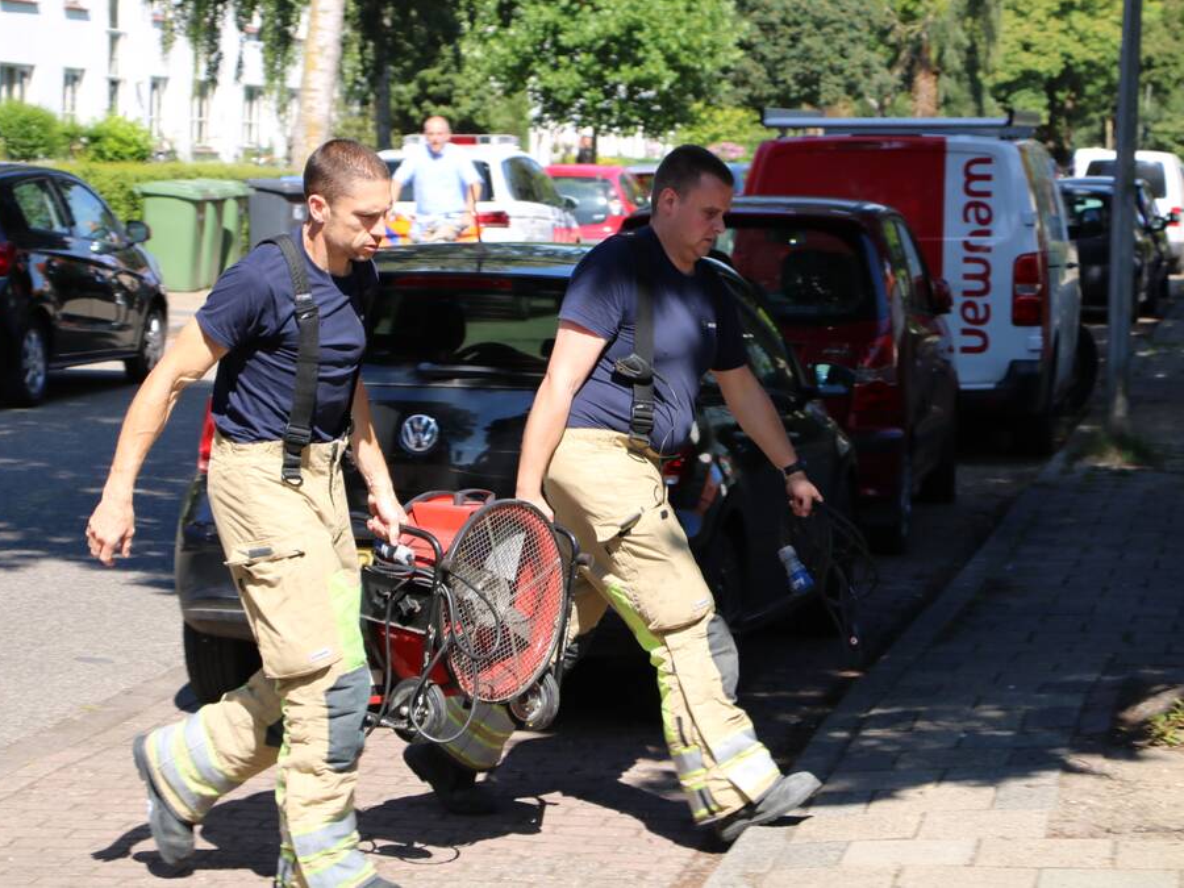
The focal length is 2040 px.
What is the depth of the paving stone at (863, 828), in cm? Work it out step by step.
Opposite edges: (795, 826), (918, 826)
True size ~ 32.7 cm
Size in pixels = 918 - 795 = 123 px
Distance = focal length * true size / size in pixels = 2040 * 32.7 / 123 = 542.3 cm
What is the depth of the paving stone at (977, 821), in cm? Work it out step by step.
Opposite edges: (922, 821), (1048, 825)
True size ~ 32.8 cm
Size in pixels = sqrt((1048 - 922)**2 + (825 - 821)**2) = 126 px
Distance = focal length * true size / size in pixels = 2040 * 32.8 / 126 = 531.0 cm
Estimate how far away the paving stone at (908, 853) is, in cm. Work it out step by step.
Opposite edges: (843, 853), (975, 852)
True size ~ 33.0 cm
Size in pixels = sqrt((975 - 843)**2 + (853 - 852)**2) = 132 px
Distance = focal length * true size / size in pixels = 2040 * 33.0 / 132 = 510.0 cm
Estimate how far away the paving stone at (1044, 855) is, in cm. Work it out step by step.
Opposite edges: (976, 854), (1114, 854)
True size ~ 34.1 cm
Size in pixels = 1114 - 976 = 138 px
Distance = focal length * true size / size in pixels = 2040 * 34.1 / 138 = 504.1 cm
